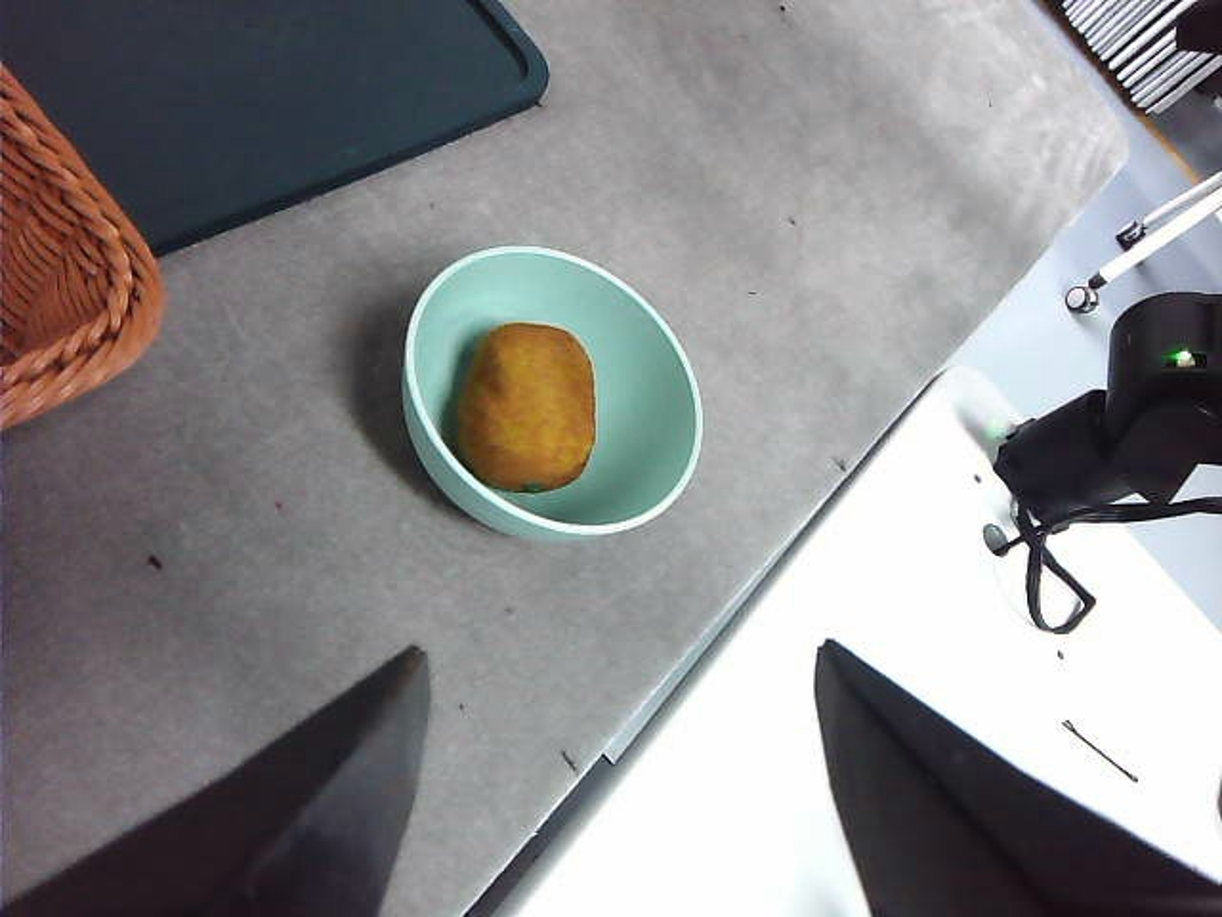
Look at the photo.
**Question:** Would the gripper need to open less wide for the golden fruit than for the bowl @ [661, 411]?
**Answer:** yes

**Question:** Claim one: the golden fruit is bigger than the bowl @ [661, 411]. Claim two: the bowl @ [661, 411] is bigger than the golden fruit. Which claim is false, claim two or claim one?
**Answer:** claim one

